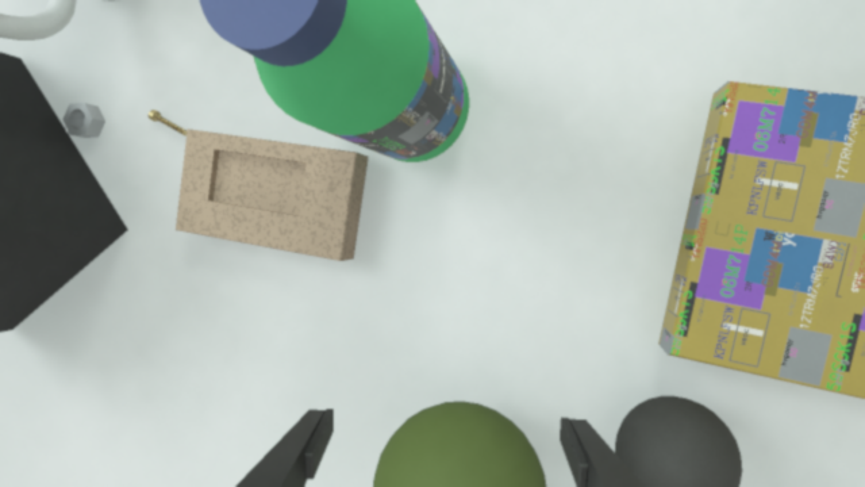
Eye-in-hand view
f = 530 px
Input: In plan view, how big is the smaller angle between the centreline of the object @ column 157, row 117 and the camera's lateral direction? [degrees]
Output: 28
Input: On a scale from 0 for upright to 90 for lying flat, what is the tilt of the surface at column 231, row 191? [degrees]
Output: 90
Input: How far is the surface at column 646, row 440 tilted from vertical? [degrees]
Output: 40
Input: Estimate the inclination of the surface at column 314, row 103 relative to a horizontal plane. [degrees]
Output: 64
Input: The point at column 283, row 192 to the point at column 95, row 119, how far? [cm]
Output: 11.4
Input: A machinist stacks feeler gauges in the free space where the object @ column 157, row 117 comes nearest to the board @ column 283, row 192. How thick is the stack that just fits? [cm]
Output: 0.9
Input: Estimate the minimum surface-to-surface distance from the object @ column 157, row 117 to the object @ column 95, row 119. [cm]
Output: 2.9
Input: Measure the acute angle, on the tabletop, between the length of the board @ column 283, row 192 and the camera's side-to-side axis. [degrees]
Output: 9
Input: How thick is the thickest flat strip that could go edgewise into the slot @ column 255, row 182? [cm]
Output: 2.4
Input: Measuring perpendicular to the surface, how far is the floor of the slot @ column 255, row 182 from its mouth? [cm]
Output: 0.4
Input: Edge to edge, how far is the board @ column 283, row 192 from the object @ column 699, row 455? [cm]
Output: 13.1
